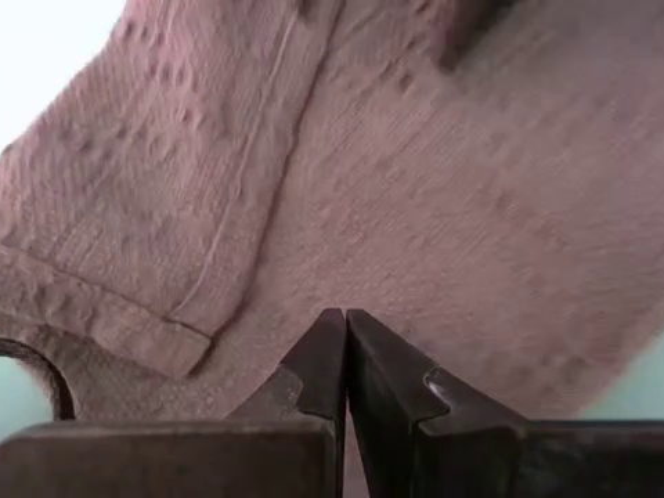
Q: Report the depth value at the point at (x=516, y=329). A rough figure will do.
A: 11 centimetres
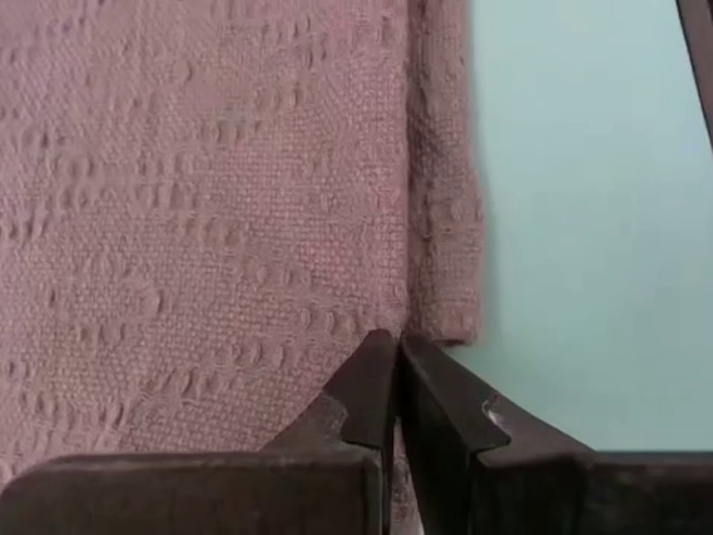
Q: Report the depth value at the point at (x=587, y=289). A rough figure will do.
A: 12 centimetres
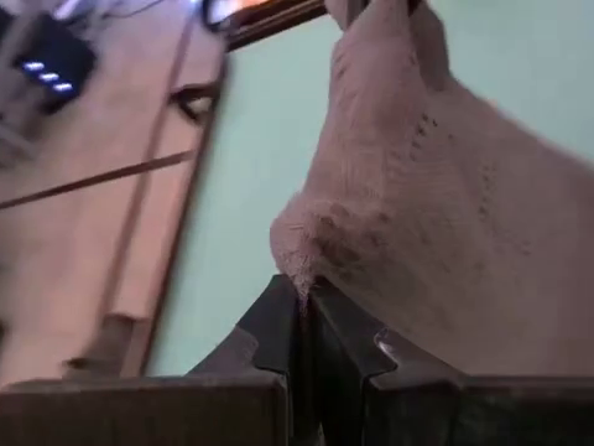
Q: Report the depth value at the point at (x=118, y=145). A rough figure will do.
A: 250 centimetres
